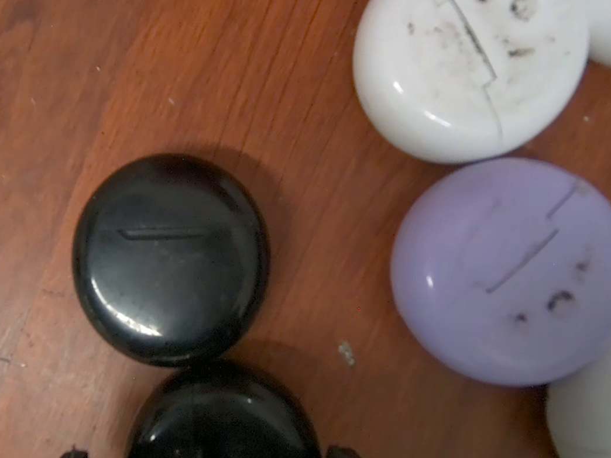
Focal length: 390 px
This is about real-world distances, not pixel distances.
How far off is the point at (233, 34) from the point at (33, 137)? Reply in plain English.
6.3 centimeters or so.

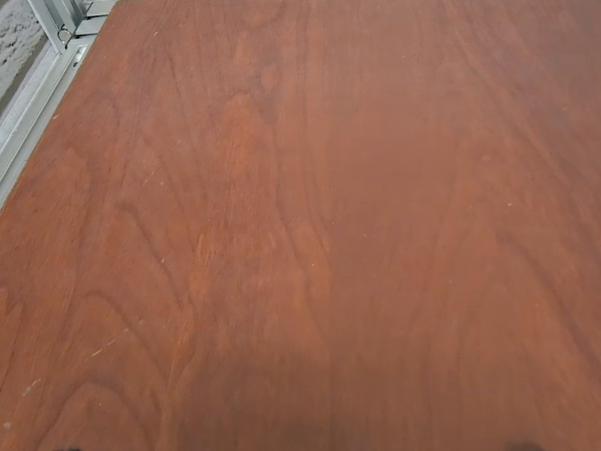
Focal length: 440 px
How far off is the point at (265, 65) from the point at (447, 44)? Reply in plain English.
12.1 centimeters or so.

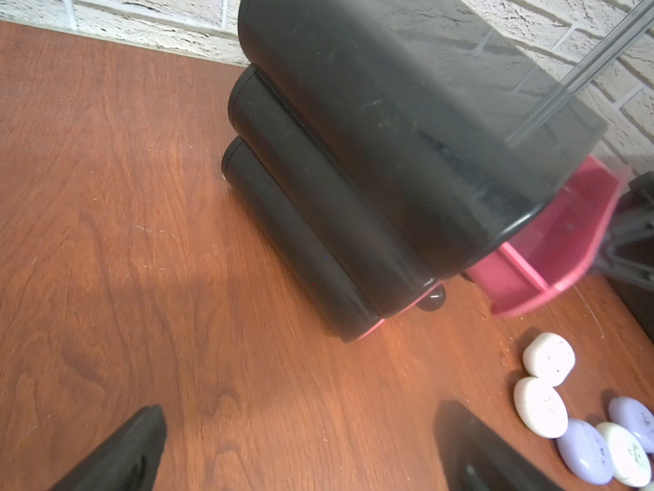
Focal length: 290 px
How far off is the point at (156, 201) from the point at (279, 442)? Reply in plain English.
21.9 centimeters or so.

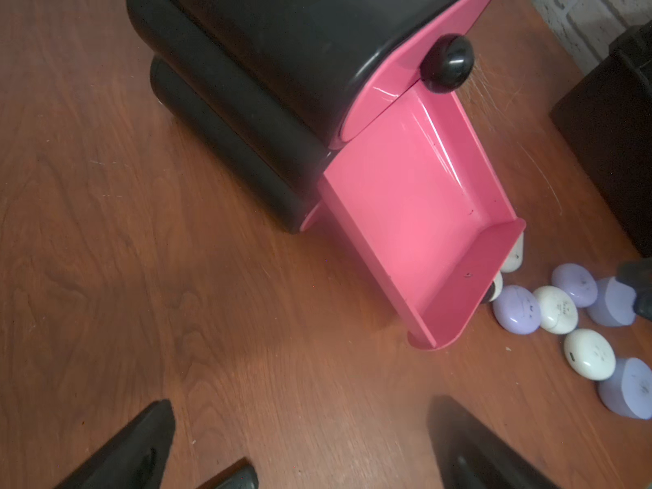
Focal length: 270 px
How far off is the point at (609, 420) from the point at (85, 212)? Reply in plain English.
56.3 centimeters or so.

